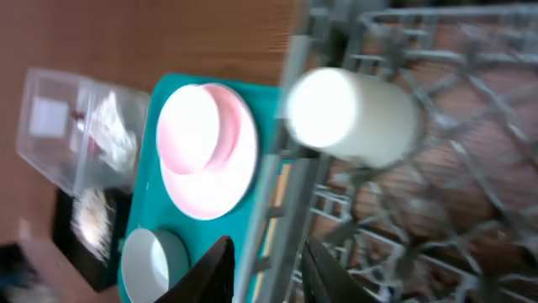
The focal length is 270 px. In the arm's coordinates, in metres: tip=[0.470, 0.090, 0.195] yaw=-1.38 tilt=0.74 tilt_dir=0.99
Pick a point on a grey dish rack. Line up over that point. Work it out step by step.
Grey dish rack: at (430, 234)
Going straight down, the gripper lands at: (381, 198)
Offset right in the picture ≈ 0.040 m
Offset up in the picture ≈ -0.029 m
Picture right, in the arm's axes = (cos(yaw), sin(yaw)) = (cos(-1.38), sin(-1.38)) = (0.190, -0.982)
Picture up, in the arm's axes = (-sin(yaw), cos(yaw)) = (0.982, 0.190)
Move = offset right × picture right + offset up × picture up = 0.040 × (0.190, -0.982) + (-0.029) × (0.982, 0.190) = (-0.021, -0.045) m
New position = tip + move = (0.470, 0.090) + (-0.021, -0.045) = (0.449, 0.045) m
Distance to move = √((-0.021)² + (-0.045)²) = 0.050 m
Lined up before the move (within 0.02 m)? 0.050 ≥ 0.02, so no
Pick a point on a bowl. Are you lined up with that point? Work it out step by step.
Bowl: at (154, 265)
Going straight down, the gripper lands at: (381, 198)
Offset right in the picture ≈ -0.345 m
Offset up in the picture ≈ -0.129 m
Picture right, in the arm's axes = (cos(yaw), sin(yaw)) = (cos(-1.38), sin(-1.38)) = (0.190, -0.982)
Picture up, in the arm's axes = (-sin(yaw), cos(yaw)) = (0.982, 0.190)
Move = offset right × picture right + offset up × picture up = -0.345 × (0.190, -0.982) + (-0.129) × (0.982, 0.190) = (-0.192, 0.314) m
New position = tip + move = (0.470, 0.090) + (-0.192, 0.314) = (0.278, 0.404) m
Distance to move = √((-0.192)² + 0.314²) = 0.368 m
Lined up (within 0.02 m)? 0.368 ≥ 0.02, so no
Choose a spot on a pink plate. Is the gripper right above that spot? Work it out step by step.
Pink plate: at (206, 193)
Going straight down, the gripper lands at: (381, 198)
Offset right in the picture ≈ -0.231 m
Offset up in the picture ≈ -0.007 m
Picture right, in the arm's axes = (cos(yaw), sin(yaw)) = (cos(-1.38), sin(-1.38)) = (0.190, -0.982)
Picture up, in the arm's axes = (-sin(yaw), cos(yaw)) = (0.982, 0.190)
Move = offset right × picture right + offset up × picture up = -0.231 × (0.190, -0.982) + (-0.007) × (0.982, 0.190) = (-0.051, 0.226) m
New position = tip + move = (0.470, 0.090) + (-0.051, 0.226) = (0.419, 0.316) m
Distance to move = √((-0.051)² + 0.226²) = 0.232 m
Lined up (within 0.02 m)? 0.232 ≥ 0.02, so no
